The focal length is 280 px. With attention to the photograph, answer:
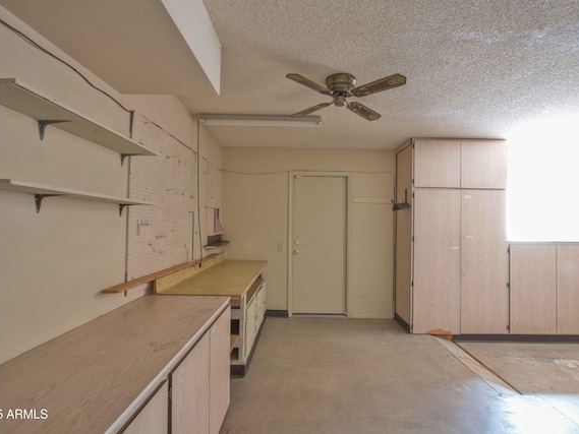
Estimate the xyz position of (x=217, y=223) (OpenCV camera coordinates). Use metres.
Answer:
(-1.03, 0.09, 4.10)

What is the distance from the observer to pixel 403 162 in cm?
402

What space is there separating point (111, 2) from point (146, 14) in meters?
0.12

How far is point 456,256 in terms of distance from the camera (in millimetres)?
3635

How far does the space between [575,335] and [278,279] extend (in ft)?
13.2

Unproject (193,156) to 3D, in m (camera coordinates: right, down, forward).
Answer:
(-1.06, -0.68, 3.20)

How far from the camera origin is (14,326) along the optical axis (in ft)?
3.82

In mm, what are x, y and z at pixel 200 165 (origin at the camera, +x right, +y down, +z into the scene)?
(-1048, -619, 3402)

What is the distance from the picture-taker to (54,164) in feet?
4.44

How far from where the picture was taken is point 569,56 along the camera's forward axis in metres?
1.81

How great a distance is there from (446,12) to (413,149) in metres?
2.34

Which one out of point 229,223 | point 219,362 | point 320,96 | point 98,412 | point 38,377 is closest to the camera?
point 98,412

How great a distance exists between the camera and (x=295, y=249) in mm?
4374

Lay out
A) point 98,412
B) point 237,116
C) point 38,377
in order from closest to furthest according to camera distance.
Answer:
point 98,412 < point 38,377 < point 237,116

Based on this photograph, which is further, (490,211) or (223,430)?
(490,211)

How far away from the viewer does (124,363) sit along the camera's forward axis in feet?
3.71

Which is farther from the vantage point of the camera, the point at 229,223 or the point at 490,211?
the point at 229,223

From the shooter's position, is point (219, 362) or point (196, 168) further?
point (196, 168)

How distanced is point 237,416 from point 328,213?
9.58 ft

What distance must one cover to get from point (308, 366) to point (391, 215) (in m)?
2.53

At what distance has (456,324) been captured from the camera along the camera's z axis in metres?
3.60

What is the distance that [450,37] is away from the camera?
1685mm

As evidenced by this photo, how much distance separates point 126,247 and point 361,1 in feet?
6.74
